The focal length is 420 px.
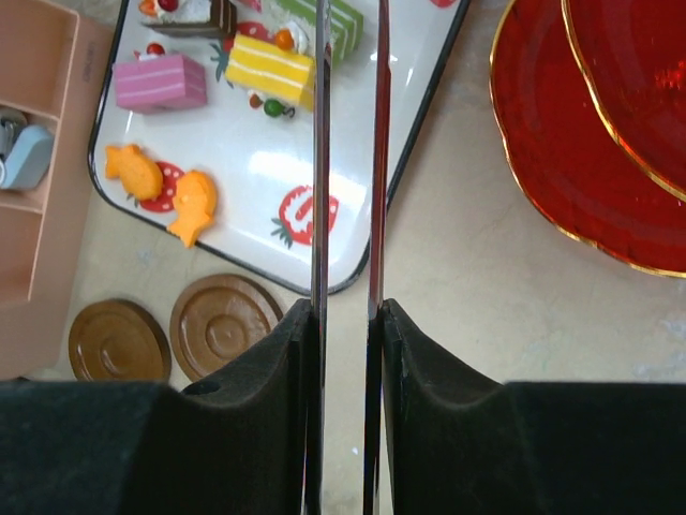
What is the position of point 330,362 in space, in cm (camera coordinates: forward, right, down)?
(34.7, -1.6, 8.1)

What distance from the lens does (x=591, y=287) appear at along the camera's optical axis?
0.29 meters

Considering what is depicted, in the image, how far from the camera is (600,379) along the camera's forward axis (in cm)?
29.4

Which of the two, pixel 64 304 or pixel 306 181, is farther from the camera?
pixel 64 304

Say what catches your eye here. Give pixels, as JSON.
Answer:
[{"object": "long tweezers", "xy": [317, 161]}]

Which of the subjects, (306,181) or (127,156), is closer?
(306,181)

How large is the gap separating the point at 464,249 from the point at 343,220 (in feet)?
0.31

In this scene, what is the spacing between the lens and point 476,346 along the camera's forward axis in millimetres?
314

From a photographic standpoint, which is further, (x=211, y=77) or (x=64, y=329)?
(x=64, y=329)

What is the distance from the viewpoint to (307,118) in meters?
0.32

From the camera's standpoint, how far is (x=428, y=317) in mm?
321

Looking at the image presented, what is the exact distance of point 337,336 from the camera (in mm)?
343

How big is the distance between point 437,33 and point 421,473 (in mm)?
297

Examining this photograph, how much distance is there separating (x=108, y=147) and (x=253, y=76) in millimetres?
154

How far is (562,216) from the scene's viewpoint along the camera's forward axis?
0.26 meters

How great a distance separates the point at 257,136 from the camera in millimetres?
336

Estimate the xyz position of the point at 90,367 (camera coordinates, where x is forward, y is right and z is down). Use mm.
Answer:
(402, -251, 101)

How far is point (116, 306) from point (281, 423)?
369 mm
